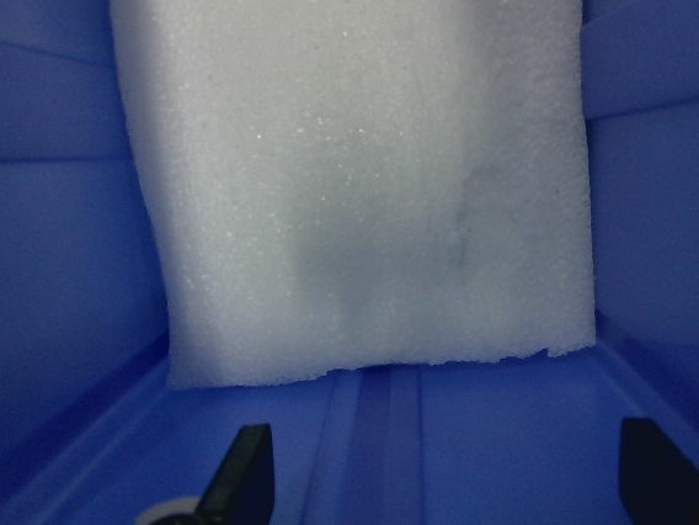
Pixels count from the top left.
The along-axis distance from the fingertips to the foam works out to 59 millimetres.
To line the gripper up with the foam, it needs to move 27 millimetres to the left.
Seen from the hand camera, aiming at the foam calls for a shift up.
